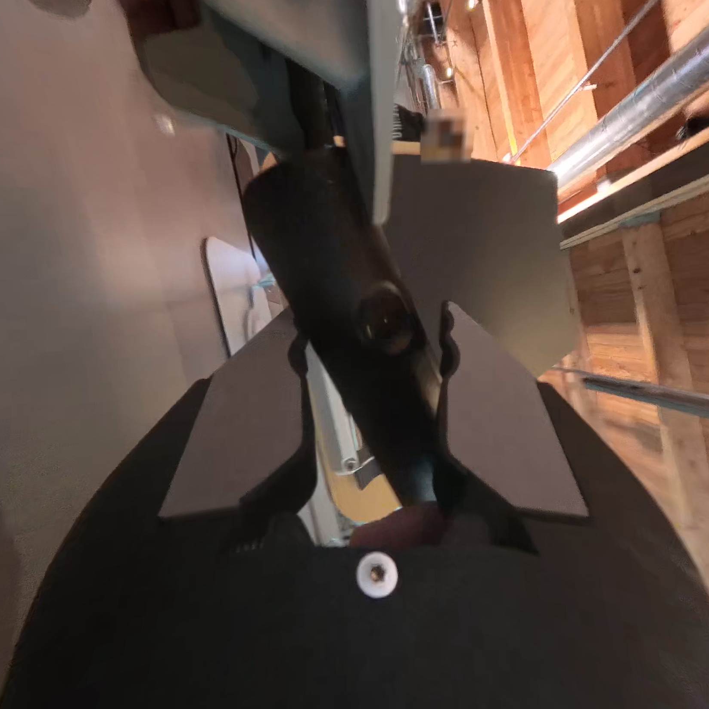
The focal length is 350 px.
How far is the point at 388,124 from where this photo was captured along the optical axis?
0.099 m

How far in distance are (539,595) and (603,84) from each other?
389.6 cm

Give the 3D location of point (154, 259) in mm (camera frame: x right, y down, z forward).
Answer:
(-131, -64, 235)

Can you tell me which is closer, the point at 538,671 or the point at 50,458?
the point at 538,671

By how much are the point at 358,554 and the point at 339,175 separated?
98mm

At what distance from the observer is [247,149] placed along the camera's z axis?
0.554 metres

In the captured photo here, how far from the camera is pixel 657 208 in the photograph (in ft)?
8.128

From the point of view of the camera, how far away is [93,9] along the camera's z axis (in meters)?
0.218

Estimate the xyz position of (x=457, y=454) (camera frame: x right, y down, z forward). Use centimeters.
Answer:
(2.2, 2.0, 7.1)

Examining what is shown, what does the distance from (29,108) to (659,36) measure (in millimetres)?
3913

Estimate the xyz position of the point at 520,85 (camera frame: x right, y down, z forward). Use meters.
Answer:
(1.960, -3.153, 3.766)

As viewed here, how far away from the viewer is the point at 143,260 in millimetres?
223

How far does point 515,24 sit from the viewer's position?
12.184ft

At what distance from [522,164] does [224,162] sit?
14.702 feet

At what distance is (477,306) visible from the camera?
38.8 centimetres

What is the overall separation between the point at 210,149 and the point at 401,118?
6.235 ft

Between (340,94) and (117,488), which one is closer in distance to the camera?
(117,488)

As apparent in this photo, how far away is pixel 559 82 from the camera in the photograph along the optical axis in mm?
3390

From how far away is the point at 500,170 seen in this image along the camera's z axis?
0.401 meters

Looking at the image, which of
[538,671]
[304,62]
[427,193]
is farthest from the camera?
[427,193]

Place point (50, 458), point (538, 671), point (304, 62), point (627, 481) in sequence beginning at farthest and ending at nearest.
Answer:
1. point (50, 458)
2. point (304, 62)
3. point (627, 481)
4. point (538, 671)

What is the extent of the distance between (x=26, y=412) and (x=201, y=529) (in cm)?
11.7

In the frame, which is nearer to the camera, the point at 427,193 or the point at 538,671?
the point at 538,671
